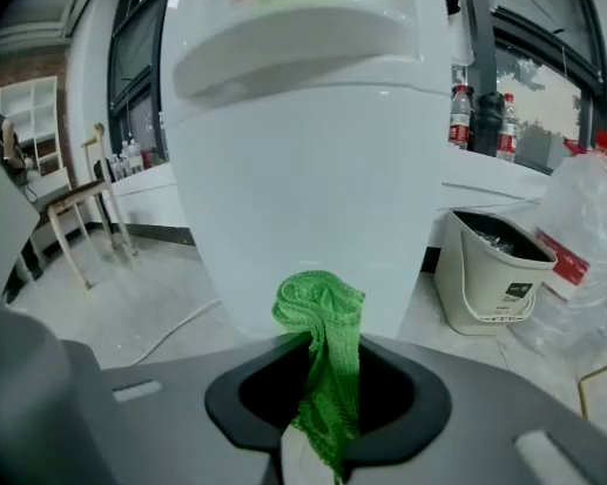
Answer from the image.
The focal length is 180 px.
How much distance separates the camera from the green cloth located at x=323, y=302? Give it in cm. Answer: 10.2 centimetres
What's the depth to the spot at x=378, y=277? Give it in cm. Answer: 17.8 centimetres
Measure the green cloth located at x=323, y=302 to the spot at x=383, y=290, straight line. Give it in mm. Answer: 117 millimetres
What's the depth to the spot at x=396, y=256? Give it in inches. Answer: 6.3 inches
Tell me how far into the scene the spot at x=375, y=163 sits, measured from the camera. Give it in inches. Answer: 5.0 inches
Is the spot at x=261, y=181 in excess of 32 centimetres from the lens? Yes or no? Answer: no
